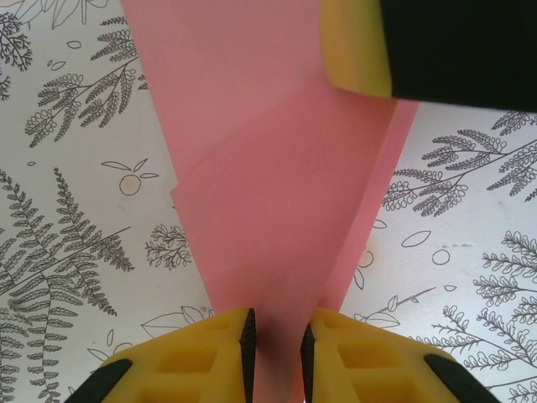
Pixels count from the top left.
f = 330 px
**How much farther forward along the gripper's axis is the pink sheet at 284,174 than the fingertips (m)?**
0.043m

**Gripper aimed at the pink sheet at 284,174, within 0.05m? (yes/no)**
Yes

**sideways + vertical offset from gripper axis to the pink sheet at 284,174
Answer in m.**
0.003m right, 0.029m up

